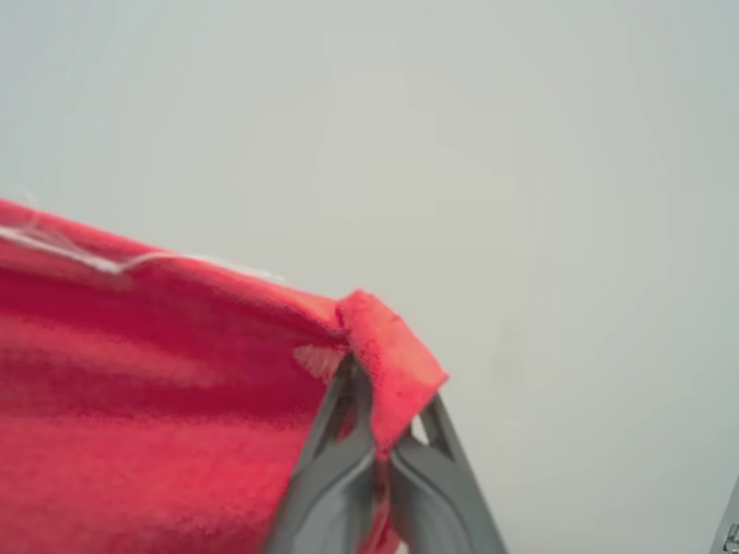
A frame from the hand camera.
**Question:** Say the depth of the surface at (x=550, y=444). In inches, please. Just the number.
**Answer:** 23.4

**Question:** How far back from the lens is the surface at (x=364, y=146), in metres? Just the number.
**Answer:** 0.539

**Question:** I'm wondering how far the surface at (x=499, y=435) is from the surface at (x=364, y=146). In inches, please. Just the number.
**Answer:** 12.5

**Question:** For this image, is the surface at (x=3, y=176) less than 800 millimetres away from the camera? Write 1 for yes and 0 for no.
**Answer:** 1

